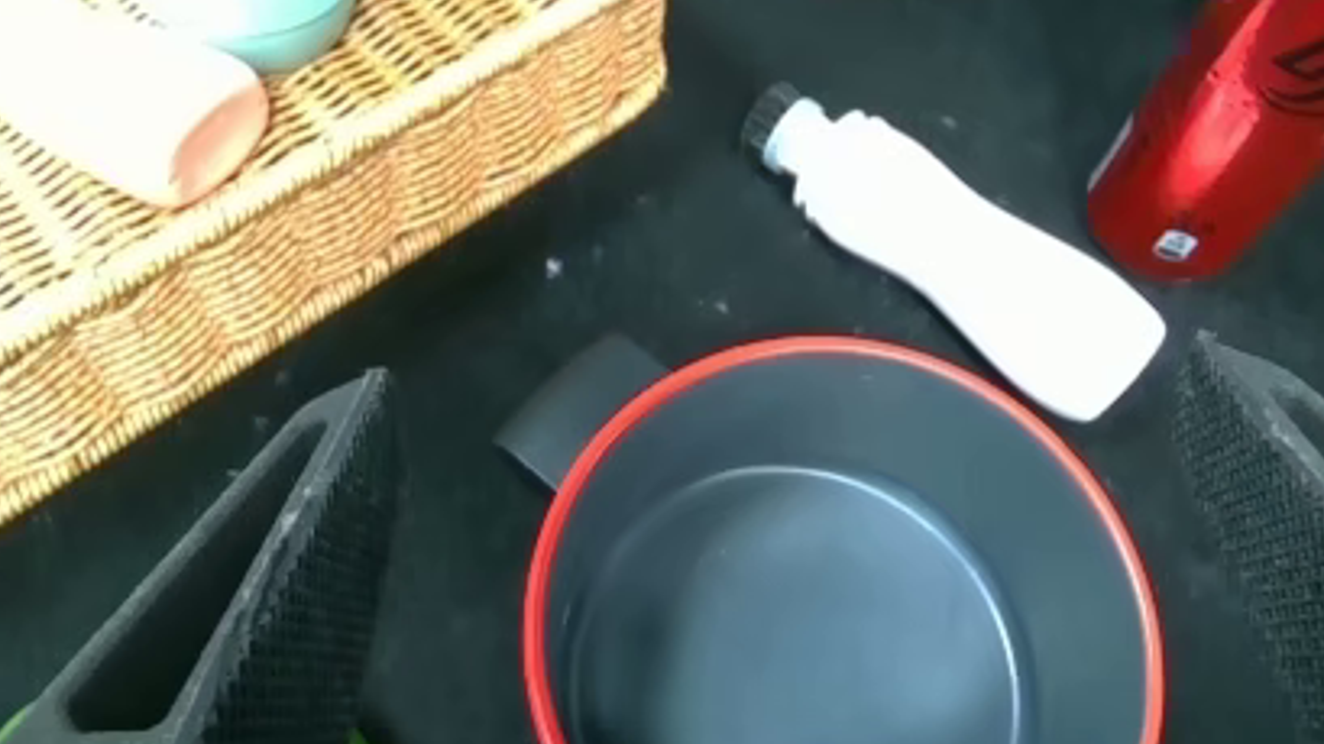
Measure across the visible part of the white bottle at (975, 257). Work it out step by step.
Actual size: about 15.1 cm
Endpoints: (767, 92), (1132, 382)
Size in the image = sqrt((1132 - 767)^2 + (382 - 92)^2) = 466 px
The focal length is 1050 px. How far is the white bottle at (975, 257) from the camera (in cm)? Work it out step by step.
Distance = focal length * actual size / size in the image = 1050 * 15.1 / 466 = 34.0 cm
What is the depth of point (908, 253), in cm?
33.5
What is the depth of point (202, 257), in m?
0.271
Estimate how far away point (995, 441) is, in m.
0.274
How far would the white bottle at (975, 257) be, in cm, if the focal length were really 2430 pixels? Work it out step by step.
Distance = focal length * actual size / size in the image = 2430 * 15.1 / 466 = 78.7 cm
